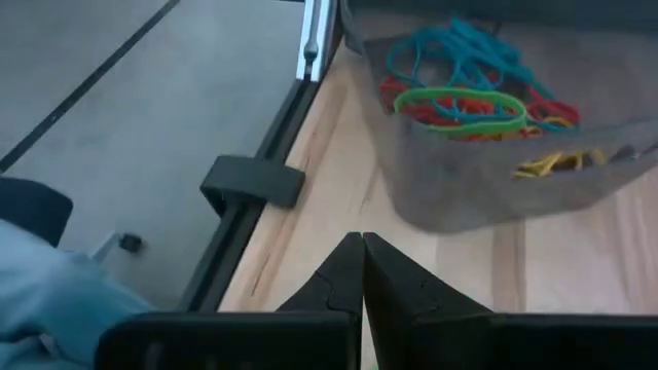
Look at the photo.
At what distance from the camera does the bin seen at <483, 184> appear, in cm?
That's 14.9 cm.

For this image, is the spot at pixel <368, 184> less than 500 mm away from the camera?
Yep

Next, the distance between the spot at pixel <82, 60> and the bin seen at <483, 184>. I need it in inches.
84.2 in

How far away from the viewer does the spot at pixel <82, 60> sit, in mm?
Depth: 1685 mm.

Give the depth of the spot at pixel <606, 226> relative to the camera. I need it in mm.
That's 176 mm.

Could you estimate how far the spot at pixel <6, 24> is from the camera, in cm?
192.1 cm.

